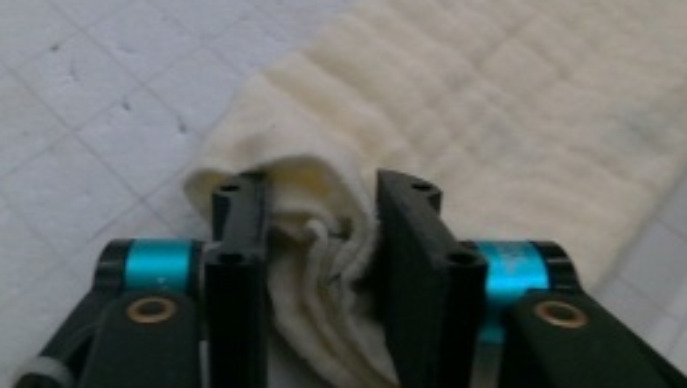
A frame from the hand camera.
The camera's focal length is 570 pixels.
Input: Depth of the spot at pixel (163, 271) from the viewer?
[a] 7.6 cm [b] 16.4 cm [c] 11.2 cm
Output: a
Input: Depth of the cloth at (520, 77) from the viewer?
[a] 9.0 cm [b] 19.0 cm [c] 13.0 cm
Output: c
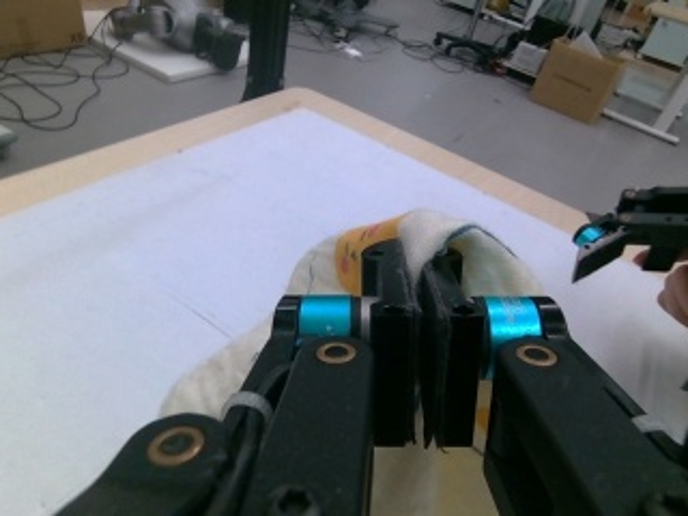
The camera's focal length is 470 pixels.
Input: Depth of the cloth at (422, 231) from the viewer?
[a] 1.2 cm [b] 2.4 cm [c] 10.7 cm [d] 5.1 cm
Output: c
Input: Depth of the spot at pixel (312, 84) from the viewer?
[a] 237.2 cm [b] 160.0 cm
Output: a
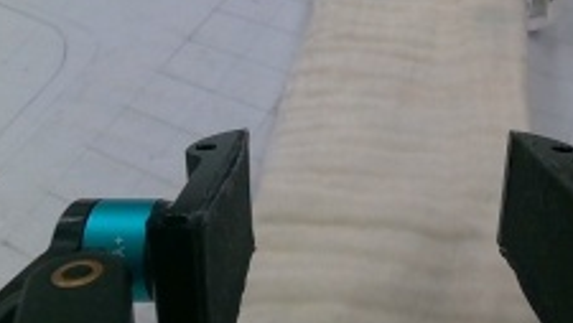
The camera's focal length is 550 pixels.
Input: Depth of the cloth at (396, 212) from the viewer?
[a] 16.6 cm [b] 4.4 cm [c] 8.5 cm [d] 32.2 cm
Output: a
Input: Depth of the spot at pixel (556, 207) from the viewer?
[a] 5.7 cm [b] 12.0 cm [c] 4.0 cm [d] 8.3 cm
Output: d
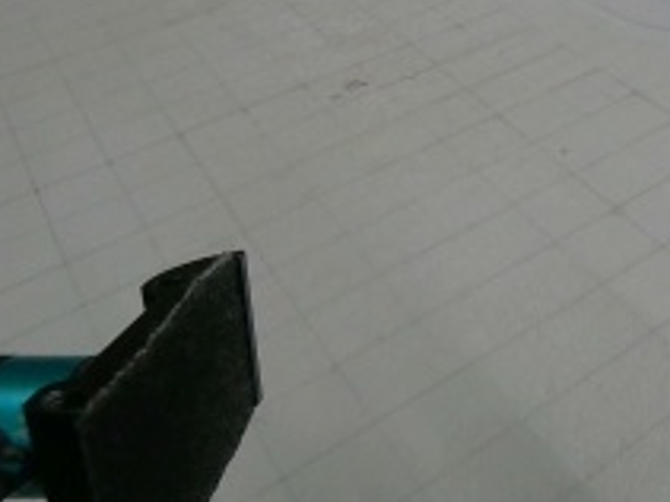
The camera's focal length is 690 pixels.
Input: Depth of the spot at pixel (335, 373) from the viewer?
[a] 9.3 cm [b] 17.4 cm
Output: b
Input: Depth of the spot at pixel (242, 395) from the viewer?
[a] 10.2 cm [b] 5.3 cm [c] 2.8 cm
Output: a
